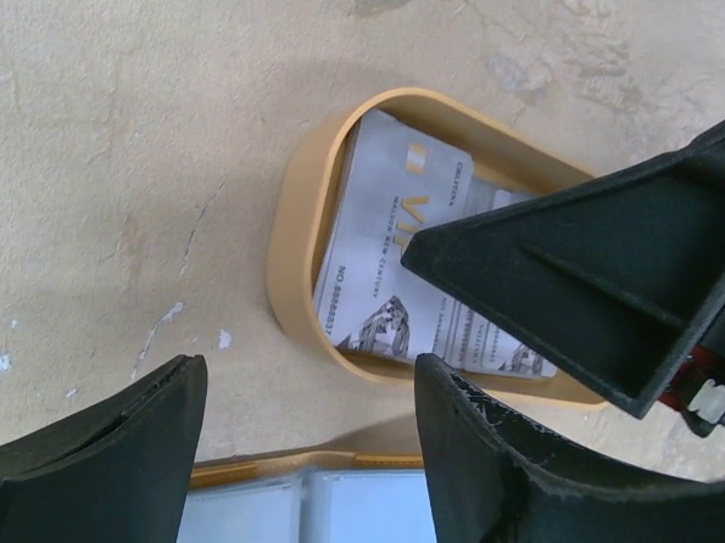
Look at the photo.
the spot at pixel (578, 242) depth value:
146 millimeters.
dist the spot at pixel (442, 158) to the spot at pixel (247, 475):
143 millimeters.
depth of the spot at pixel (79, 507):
71 millimeters.
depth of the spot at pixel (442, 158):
209 millimeters.
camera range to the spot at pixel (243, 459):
198 millimeters.
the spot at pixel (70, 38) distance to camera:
159 millimeters.
